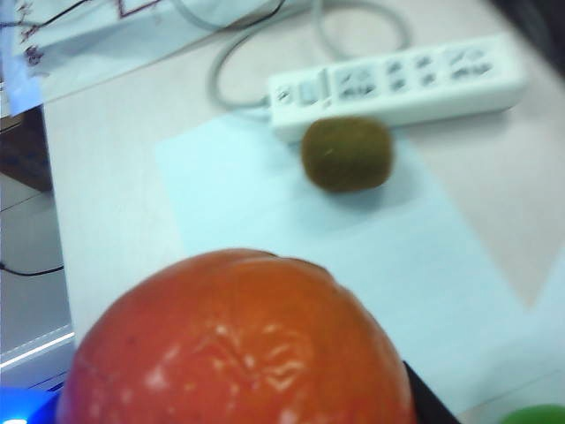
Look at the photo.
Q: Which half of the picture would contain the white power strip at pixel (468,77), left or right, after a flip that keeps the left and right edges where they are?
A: right
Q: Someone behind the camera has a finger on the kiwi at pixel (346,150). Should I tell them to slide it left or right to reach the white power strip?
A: right
